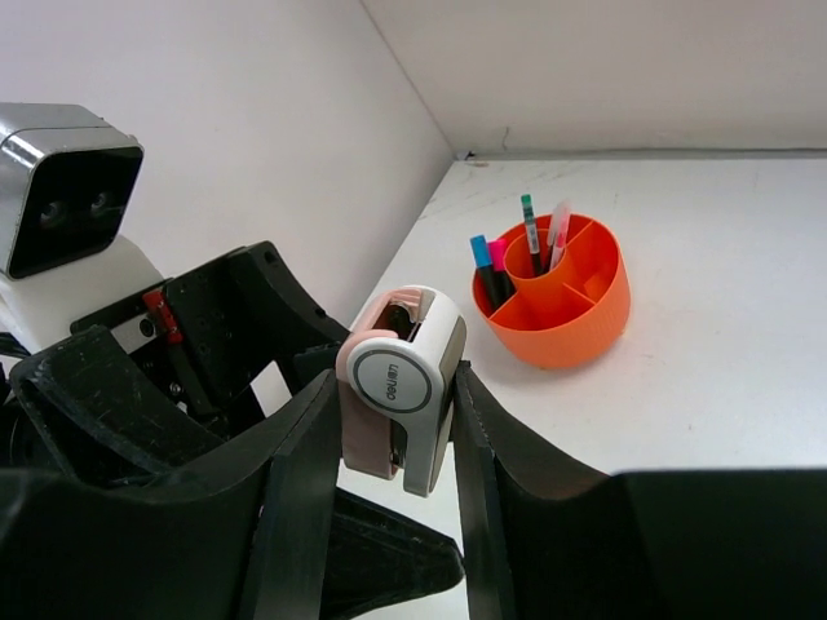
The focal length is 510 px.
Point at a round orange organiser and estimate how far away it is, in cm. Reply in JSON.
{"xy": [569, 336], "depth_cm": 47.0}
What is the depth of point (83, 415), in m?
0.12
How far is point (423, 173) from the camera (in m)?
0.84
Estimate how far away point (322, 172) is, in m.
0.70
